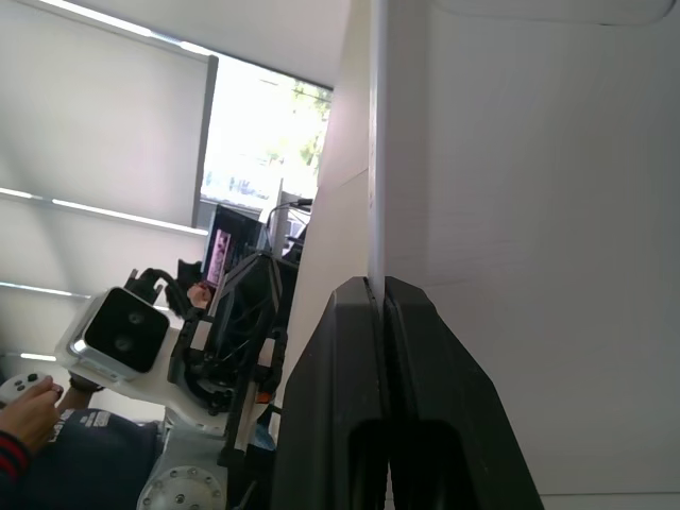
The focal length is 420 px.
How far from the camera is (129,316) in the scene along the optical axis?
0.222m

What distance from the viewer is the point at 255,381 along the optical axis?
0.757 feet

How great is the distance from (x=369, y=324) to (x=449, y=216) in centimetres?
6.0

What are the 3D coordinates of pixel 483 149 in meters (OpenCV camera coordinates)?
(0.044, -0.031, 0.124)

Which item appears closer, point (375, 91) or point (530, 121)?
point (375, 91)

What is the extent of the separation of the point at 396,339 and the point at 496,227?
6.6 cm

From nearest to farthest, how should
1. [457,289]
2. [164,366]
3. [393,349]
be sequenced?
[393,349] → [457,289] → [164,366]

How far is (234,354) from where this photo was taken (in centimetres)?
22.9

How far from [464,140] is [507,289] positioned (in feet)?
0.148

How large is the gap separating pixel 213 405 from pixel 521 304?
18.4 cm

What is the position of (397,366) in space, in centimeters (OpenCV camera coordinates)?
(1.0, 1.8, 6.8)

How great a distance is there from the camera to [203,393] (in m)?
0.234

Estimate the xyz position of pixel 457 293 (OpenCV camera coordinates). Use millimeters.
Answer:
(35, 11, 119)

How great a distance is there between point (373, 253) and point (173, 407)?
191 mm

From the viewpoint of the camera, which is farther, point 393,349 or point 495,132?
point 495,132

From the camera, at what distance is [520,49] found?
0.134 meters

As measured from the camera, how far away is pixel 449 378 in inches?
2.50

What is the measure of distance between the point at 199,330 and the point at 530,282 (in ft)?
0.575

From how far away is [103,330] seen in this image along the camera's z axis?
21.3 cm

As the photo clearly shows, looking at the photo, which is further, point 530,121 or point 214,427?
point 214,427

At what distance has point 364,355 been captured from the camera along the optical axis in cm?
6.6

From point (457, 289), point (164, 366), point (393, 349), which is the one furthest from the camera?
point (164, 366)

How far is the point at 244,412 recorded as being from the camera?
231mm
